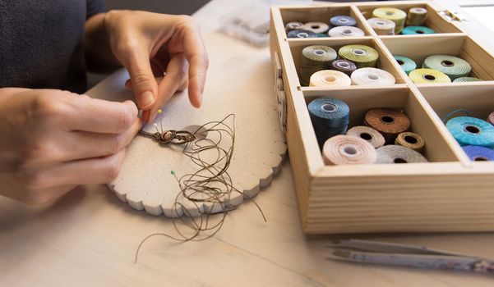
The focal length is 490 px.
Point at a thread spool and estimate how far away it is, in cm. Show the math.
Location: (348, 151)
Endpoints: (322, 150), (376, 152)
Apparent size = √((376 - 322)² + (152 - 150)²) = 54 px
True size ≈ 3.8 cm
Distance = focal length × true size / apparent size = 490 × 3.8 / 54 = 34.5 cm
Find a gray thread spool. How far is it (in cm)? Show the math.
Location: (315, 61)
Endpoints: (300, 83), (330, 47)
Apparent size = √((330 - 300)² + (83 - 47)²) = 47 px
True size ≈ 4.4 cm
Distance = focal length × true size / apparent size = 490 × 4.4 / 47 = 45.9 cm
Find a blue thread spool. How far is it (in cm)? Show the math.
Location: (329, 118)
Endpoints: (321, 148), (330, 97)
Apparent size = √((330 - 321)² + (148 - 97)²) = 52 px
True size ≈ 4.0 cm
Distance = focal length × true size / apparent size = 490 × 4.0 / 52 = 37.7 cm
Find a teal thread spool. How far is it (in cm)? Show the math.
Location: (448, 66)
Endpoints: (423, 61), (471, 70)
Apparent size = √((471 - 423)² + (70 - 61)²) = 49 px
True size ≈ 4.6 cm
Distance = focal length × true size / apparent size = 490 × 4.6 / 49 = 46.0 cm
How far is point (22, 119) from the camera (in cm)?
34.7
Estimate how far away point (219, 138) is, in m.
0.435
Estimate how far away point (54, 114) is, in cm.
34.4
